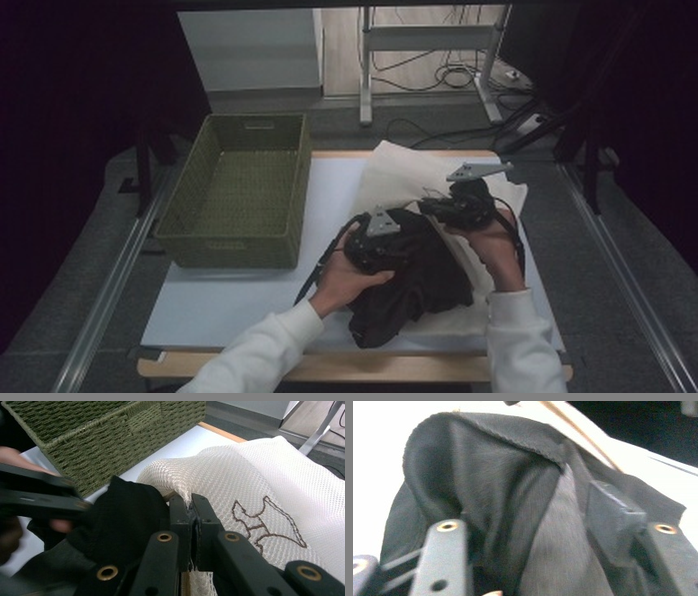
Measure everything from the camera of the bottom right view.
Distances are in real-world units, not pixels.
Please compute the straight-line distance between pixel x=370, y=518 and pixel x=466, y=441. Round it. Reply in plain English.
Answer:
The distance of pixel x=370, y=518 from pixel x=466, y=441 is about 0.25m.
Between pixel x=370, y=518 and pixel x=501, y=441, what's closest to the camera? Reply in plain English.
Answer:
Measured from the camera, the closer of pixel x=370, y=518 and pixel x=501, y=441 is pixel x=501, y=441.
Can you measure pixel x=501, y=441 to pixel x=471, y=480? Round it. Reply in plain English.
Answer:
Pixel x=501, y=441 and pixel x=471, y=480 are 0.03m apart.
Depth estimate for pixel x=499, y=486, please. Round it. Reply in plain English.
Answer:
Pixel x=499, y=486 sits 0.10m from the camera.
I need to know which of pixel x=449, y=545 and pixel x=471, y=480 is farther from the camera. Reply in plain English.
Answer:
Of pixel x=449, y=545 and pixel x=471, y=480, the camera is farther from pixel x=471, y=480.
